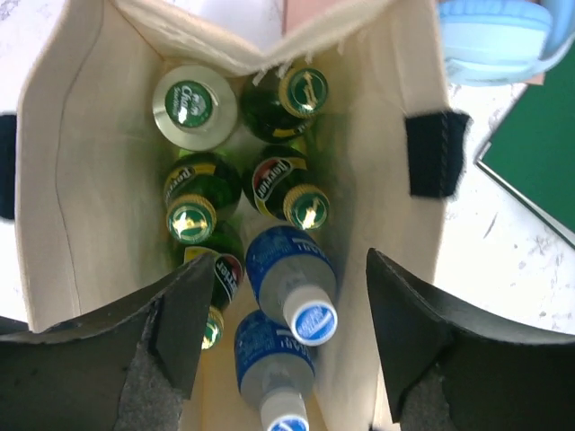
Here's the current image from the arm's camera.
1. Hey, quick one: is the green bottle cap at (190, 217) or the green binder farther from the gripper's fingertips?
The green binder.
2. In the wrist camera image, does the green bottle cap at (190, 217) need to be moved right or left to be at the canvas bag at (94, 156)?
Left.
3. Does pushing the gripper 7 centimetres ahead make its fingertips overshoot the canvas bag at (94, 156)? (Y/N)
Y.
